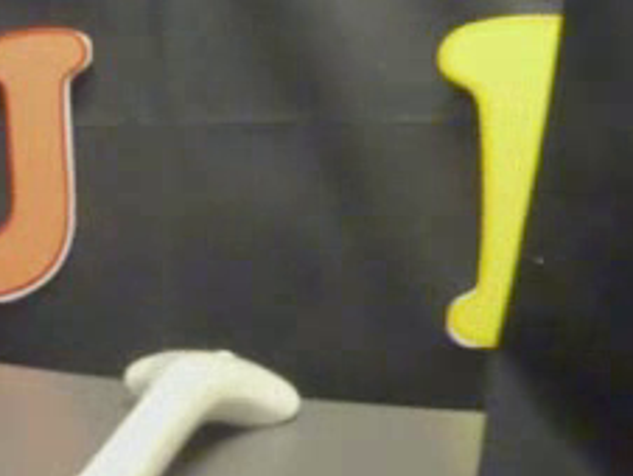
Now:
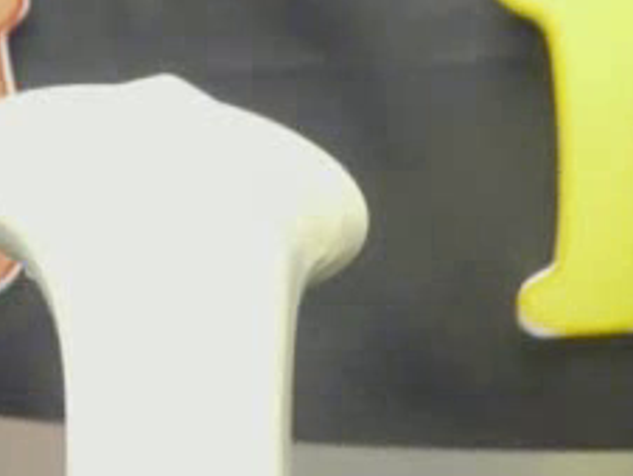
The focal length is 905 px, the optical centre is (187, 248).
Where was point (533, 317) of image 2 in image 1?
[458, 330]
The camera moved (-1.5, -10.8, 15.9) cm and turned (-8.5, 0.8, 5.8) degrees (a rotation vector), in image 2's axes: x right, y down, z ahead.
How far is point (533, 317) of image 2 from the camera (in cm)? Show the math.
Match in image 1: (458, 330)
Lens distortion: too large to triangulate
Estimated depth: about 56.1 cm
